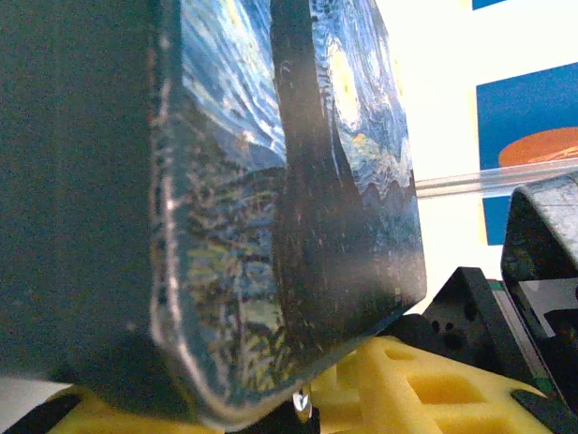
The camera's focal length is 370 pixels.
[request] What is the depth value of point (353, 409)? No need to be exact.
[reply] 11 centimetres.
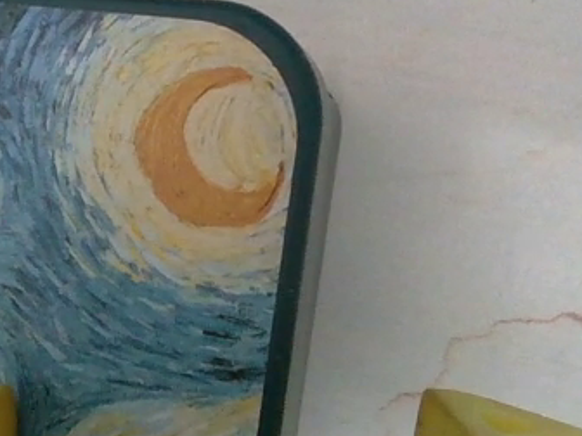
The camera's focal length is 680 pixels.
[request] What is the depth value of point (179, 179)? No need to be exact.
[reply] 8 centimetres.
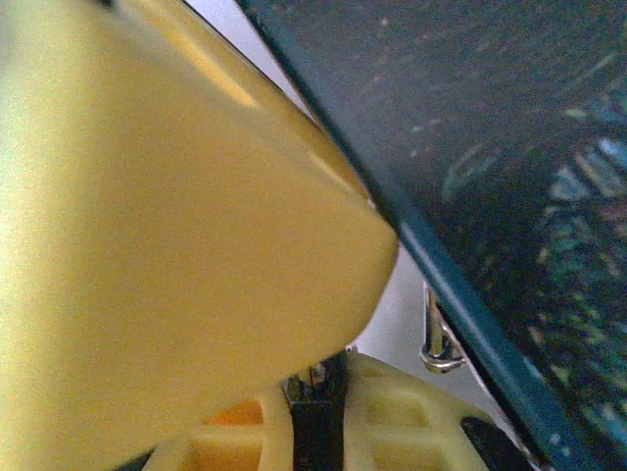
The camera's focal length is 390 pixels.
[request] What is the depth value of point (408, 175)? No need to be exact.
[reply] 6 centimetres.
